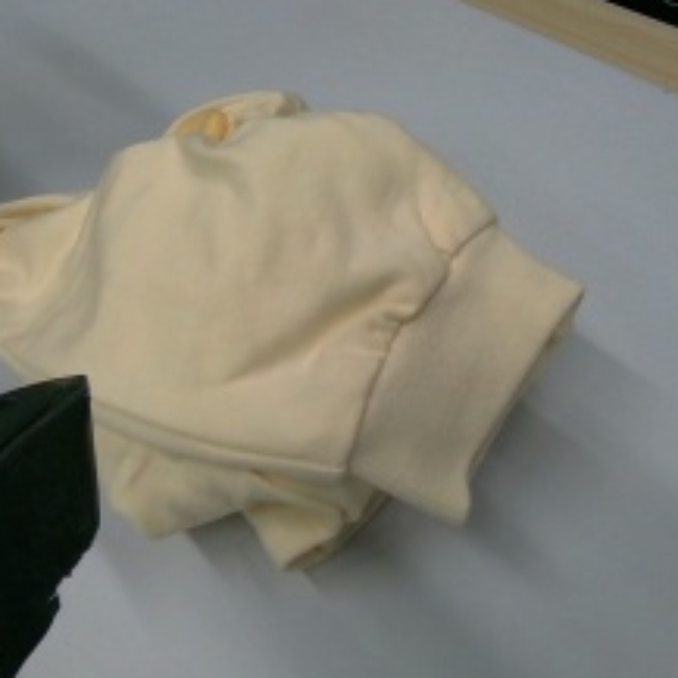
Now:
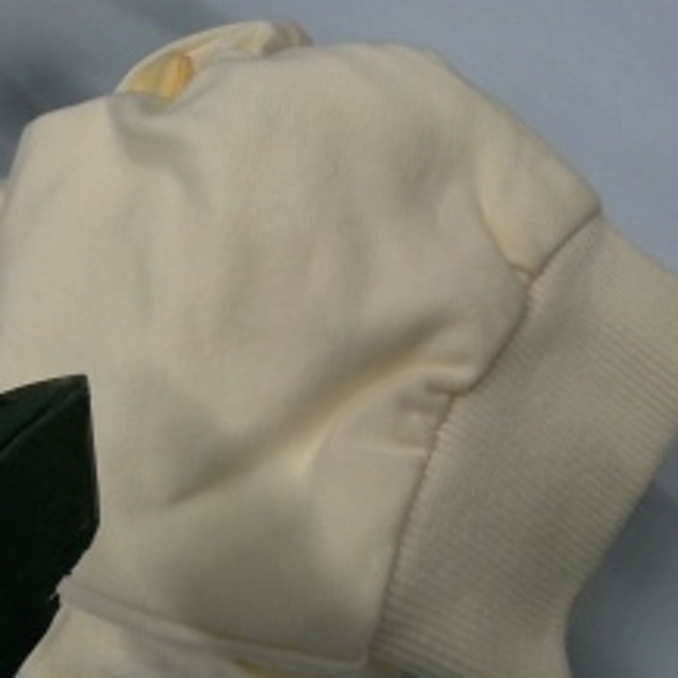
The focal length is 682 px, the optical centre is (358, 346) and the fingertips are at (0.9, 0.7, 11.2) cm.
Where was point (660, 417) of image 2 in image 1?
[528, 343]
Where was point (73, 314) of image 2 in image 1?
[160, 267]
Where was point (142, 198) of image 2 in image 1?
[205, 198]
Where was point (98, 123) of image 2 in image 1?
[171, 152]
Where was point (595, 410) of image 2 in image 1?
[488, 337]
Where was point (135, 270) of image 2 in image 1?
[204, 241]
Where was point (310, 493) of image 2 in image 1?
[313, 374]
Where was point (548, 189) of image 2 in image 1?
[463, 205]
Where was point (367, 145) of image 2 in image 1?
[351, 173]
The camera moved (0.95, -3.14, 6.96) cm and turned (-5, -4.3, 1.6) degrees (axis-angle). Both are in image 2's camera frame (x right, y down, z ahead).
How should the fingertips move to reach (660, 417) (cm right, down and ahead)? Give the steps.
Same point in image 1: (528, 343)
Lens distortion: small
Without the rotation = (528, 343) rotated by (5, 4.3, -1.6) degrees = (583, 277)
Shift in y = 277 - 417 = -140 px
Pixels from centre = 277 - 346 = -69 px
Depth = (focal length * move down - pixels from centre * move ahead) / shift = (682 * (-3.14) - (-69) * 6.96) / (-140) = (-2141.48 - (-480.24)) / (-140) = -1661.24 / (-140) = 11.9 cm
Right of the camera = (x - centre x) * depth / focal length = (660 - 358) * 11.9 / 682 = 5.3 cm
Down from the camera = (y - centre y) * depth / focal length = (417 - 346) * 11.9 / 682 = 1.2 cm
From the fingertips = (right, down, depth) - fingertips = (5.3, 1.2, 11.9) - (0.9, 0.7, 11.2) = (4.4, 0.5, 0.7) cm
Between the fingers? maybe
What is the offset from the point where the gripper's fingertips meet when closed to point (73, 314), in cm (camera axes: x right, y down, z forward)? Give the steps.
Same point in image 1: (160, 267)
Lens distortion: small
Without the rotation = (160, 267) rotated by (5, 4.3, -1.6) degrees = (209, 213)
Shift in x = 209 - 73 = 136 px
Pixels from centre = 209 - 358 = -149 px
Depth = (focal length * move right - pixels from centre * move ahead) / shift = (682 * 0.95 - (-149) * 6.96) / 136 = (647.9 - (-1037.04)) / 136 = 1684.94 / 136 = 12.4 cm
Right of the camera = (x - centre x) * depth / focal length = (73 - 358) * 12.4 / 682 = -5.2 cm
Down from the camera = (y - centre y) * depth / focal length = (314 - 346) * 12.4 / 682 = -0.6 cm
From the fingertips = (right, down, depth) - fingertips = (-5.2, -0.6, 12.4) - (0.9, 0.7, 11.2) = (-6.1, -1.3, 1.2) cm
Between the fingers? no
